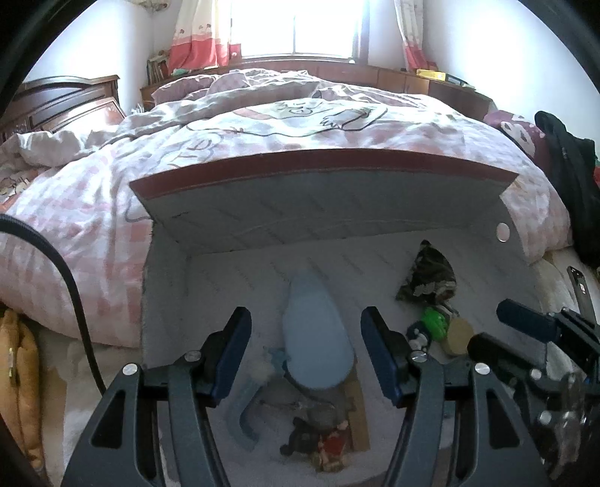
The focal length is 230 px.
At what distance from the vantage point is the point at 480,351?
91 mm

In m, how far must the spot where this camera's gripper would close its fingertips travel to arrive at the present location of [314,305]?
0.01

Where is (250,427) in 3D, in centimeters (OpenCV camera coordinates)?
(-3.5, 11.4, 11.3)

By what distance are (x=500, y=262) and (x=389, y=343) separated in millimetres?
170

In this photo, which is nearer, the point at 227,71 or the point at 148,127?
the point at 148,127

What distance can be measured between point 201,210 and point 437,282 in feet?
0.51

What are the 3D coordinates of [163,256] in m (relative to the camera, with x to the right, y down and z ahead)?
(-0.091, 0.003, 0.128)

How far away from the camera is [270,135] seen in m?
0.24

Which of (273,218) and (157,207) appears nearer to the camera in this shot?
(157,207)

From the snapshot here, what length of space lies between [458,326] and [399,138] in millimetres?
224

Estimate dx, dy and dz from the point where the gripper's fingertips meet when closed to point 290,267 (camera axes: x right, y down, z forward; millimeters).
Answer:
(-10, -23, 39)

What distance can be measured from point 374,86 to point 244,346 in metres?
2.47

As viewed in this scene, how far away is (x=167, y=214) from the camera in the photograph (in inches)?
4.64

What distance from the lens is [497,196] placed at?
0.15 meters

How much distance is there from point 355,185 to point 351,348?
0.315 ft

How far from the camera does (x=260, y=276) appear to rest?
165 millimetres

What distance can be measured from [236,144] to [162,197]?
0.14 meters

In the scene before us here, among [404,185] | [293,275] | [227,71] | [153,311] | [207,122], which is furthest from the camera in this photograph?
[227,71]

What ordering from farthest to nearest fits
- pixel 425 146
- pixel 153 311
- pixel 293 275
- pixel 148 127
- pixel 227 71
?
1. pixel 227 71
2. pixel 148 127
3. pixel 425 146
4. pixel 293 275
5. pixel 153 311

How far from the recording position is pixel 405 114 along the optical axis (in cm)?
29.0

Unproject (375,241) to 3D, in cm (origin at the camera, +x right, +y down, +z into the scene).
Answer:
(5.9, -0.8, 18.4)

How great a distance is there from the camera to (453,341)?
0.450ft

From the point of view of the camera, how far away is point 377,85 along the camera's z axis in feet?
5.77

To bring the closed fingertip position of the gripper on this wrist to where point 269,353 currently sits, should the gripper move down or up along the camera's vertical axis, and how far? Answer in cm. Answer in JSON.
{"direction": "down", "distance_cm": 2.9}

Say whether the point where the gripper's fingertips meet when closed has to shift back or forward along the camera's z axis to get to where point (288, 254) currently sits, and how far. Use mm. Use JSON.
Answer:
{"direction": "forward", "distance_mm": 44}

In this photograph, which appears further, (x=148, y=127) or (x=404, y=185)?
(x=148, y=127)

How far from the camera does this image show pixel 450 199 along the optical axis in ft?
0.49
